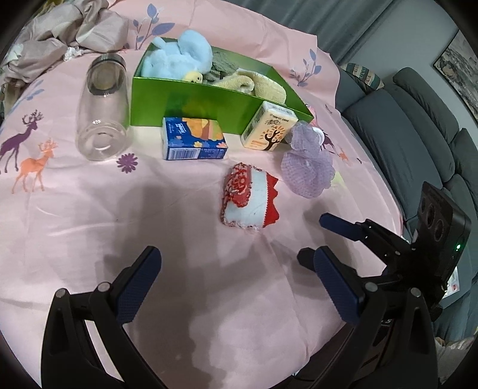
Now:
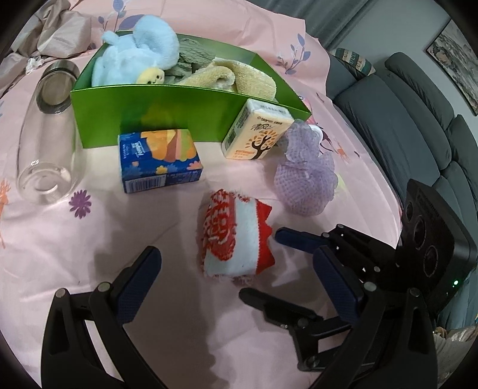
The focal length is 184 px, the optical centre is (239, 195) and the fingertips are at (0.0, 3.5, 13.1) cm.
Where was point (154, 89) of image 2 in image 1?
[194, 86]
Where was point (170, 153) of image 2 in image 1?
[204, 134]
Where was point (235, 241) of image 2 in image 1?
[250, 193]
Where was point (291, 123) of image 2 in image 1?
[295, 121]
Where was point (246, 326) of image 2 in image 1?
[254, 272]
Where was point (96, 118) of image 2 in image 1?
[147, 102]
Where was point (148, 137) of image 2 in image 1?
[187, 121]
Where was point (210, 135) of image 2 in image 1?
[232, 128]
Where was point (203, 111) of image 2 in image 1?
[229, 108]
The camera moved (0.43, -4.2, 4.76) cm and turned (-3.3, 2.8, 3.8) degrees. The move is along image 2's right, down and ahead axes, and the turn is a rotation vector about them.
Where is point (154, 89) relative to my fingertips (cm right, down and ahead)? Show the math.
Same point in image 1: (194, 86)
Lens distortion: too large to triangulate
Depth by eye: about 11.5 cm
Right of the camera: about -6.7 cm
Down from the camera: about -8.3 cm
From the fingertips = (right, down, depth) - fingertips = (-6.7, -8.3, 11.5) - (0.0, 3.5, 13.1) = (-6.7, -11.8, -1.6) cm
Between the fingers? no
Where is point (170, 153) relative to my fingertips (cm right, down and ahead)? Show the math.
Same point in image 1: (204, 134)
Lens distortion: small
With the camera's turn undone = (204, 134) rotated by (3.3, -2.8, -3.8) degrees = (189, 124)
Parallax in y = 124 - 153 = -29 px
Pixels from centre = 124 - 195 = -71 px
Depth = (focal length * move down - pixels from centre * move ahead) / parallax = (184 * (-4.2) - (-71) * 4.76) / (-29) = (-772.8 - (-337.96)) / (-29) = -434.84 / (-29) = 15.0 cm
Right of the camera: about -6.1 cm
Down from the camera: about -3.7 cm
From the fingertips = (right, down, depth) - fingertips = (-6.1, -3.7, 15.0) - (0.0, 3.5, 13.1) = (-6.1, -7.2, 1.9) cm
Between the fingers? no
